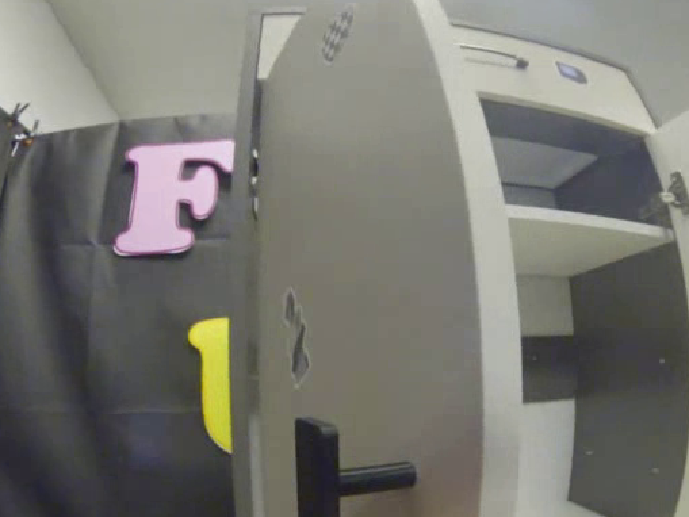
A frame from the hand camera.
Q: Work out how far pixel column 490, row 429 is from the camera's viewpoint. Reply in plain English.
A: The depth of pixel column 490, row 429 is 10.2 centimeters.
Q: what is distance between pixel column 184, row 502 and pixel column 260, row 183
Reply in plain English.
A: The direct distance between pixel column 184, row 502 and pixel column 260, row 183 works out to 73.9 centimeters.
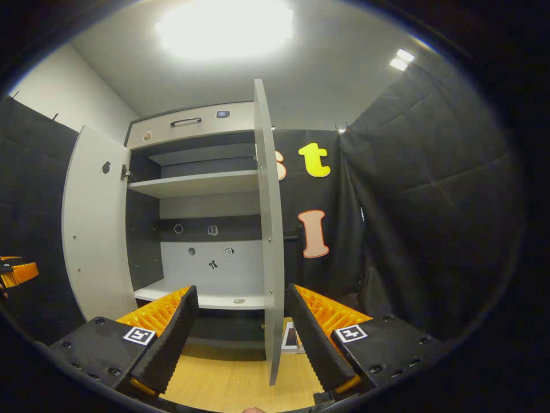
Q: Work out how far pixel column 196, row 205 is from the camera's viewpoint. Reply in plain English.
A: The depth of pixel column 196, row 205 is 74.3 centimeters.
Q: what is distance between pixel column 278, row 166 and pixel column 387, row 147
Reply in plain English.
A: The direct distance between pixel column 278, row 166 and pixel column 387, row 147 works out to 65.8 centimeters.
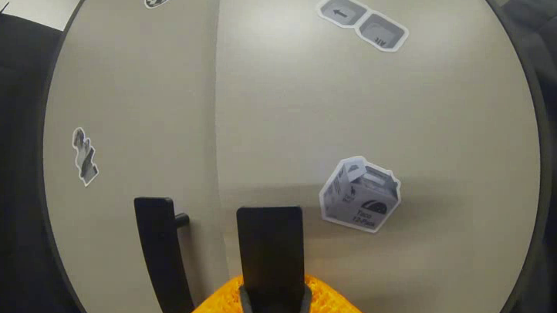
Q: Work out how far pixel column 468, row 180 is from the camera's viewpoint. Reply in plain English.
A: The depth of pixel column 468, row 180 is 12.1 centimeters.
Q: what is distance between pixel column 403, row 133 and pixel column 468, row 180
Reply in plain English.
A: The direct distance between pixel column 403, row 133 and pixel column 468, row 180 works out to 5.6 centimeters.
